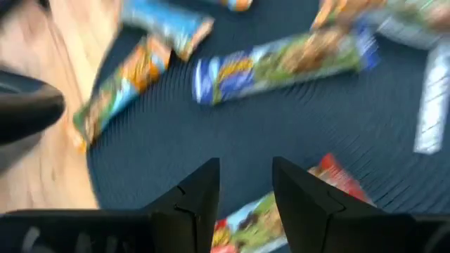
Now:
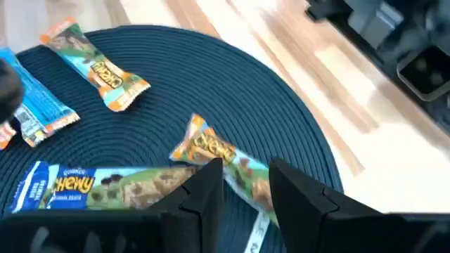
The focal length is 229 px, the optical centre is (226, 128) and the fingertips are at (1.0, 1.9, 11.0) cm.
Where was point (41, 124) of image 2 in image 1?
[188, 35]
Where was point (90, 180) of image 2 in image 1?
[248, 63]
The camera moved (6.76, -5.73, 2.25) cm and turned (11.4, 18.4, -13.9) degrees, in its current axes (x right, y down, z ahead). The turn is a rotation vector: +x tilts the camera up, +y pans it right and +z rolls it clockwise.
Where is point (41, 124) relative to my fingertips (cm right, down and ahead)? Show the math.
Match in image 1: (188, 35)
Lens distortion: small
Corrected for the turn = (188, 35) rotated by (-11.4, -18.4, 13.9) degrees = (131, 63)
Disparity in x = 131 - 41 = 90 px
Pixels from centre = 131 - 226 = -95 px
Depth = (focal length * move right - pixels from centre * move ahead) / disparity = (229 * 6.76 - (-95) * 2.25) / 90 = (1548.04 - (-213.75)) / 90 = 1761.79 / 90 = 19.6 cm
Right of the camera ~ -16.1 cm
Down from the camera ~ -0.4 cm
Offset = (right, down, depth) - fingertips = (-16.1, -0.4, 19.6) - (1.0, 1.9, 11.0) = (-17.1, -2.3, 8.6) cm
Between the fingers? no
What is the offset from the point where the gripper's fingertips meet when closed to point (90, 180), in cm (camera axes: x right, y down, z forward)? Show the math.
Match in image 1: (248, 63)
Lens distortion: small
Corrected for the turn = (248, 63) rotated by (-11.4, -18.4, 13.9) degrees = (184, 108)
Disparity in x = 184 - 90 = 94 px
Pixels from centre = 184 - 226 = -42 px
Depth = (focal length * move right - pixels from centre * move ahead) / disparity = (229 * 6.76 - (-42) * 2.25) / 94 = (1548.04 - (-94.5)) / 94 = 1642.54 / 94 = 17.5 cm
Right of the camera ~ -10.6 cm
Down from the camera ~ 4.0 cm
Offset = (right, down, depth) - fingertips = (-10.6, 4.0, 17.5) - (1.0, 1.9, 11.0) = (-11.6, 2.1, 6.5) cm
Between the fingers? no
